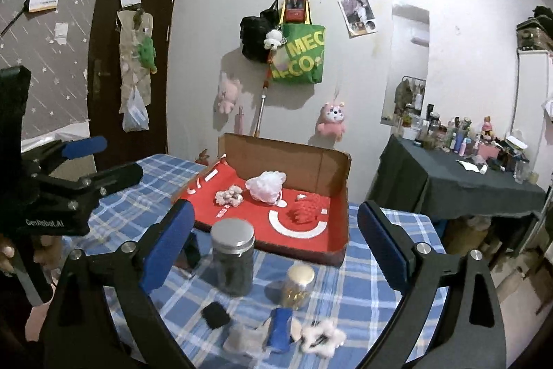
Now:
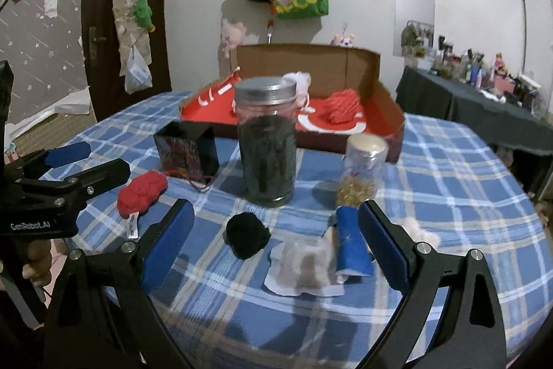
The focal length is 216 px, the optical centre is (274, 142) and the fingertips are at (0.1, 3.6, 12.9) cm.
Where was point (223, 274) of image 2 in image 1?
[199, 336]
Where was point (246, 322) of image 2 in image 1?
[211, 365]
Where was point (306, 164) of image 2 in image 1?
[265, 266]
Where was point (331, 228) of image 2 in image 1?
[270, 319]
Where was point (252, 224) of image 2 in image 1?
[219, 313]
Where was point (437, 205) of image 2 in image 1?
[361, 307]
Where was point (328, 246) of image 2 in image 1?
[265, 331]
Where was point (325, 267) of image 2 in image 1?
[260, 342]
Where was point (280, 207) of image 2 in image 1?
[240, 298]
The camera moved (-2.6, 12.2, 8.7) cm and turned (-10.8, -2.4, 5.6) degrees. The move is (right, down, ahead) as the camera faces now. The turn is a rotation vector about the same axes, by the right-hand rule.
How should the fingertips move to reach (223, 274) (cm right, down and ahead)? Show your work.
In image 1: (199, 336)
Lens distortion: too large to triangulate
Depth ≈ 14.9 cm
Right of the camera ≈ -4.2 cm
Down from the camera ≈ 10.9 cm
Offset = (right, down, depth) − fingertips = (-4.2, 10.9, 14.9) − (0.1, 3.6, 12.9) = (-4.3, 7.3, 2.0) cm
Between the fingers? no
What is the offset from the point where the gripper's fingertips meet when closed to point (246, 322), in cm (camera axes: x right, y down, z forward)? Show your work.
In image 1: (211, 365)
Lens distortion: too large to triangulate
Depth ≈ 11.2 cm
Right of the camera ≈ -2.0 cm
Down from the camera ≈ 12.8 cm
Offset = (right, down, depth) − fingertips = (-2.0, 12.8, 11.2) − (0.1, 3.6, 12.9) = (-2.1, 9.2, -1.7) cm
Between the fingers? no
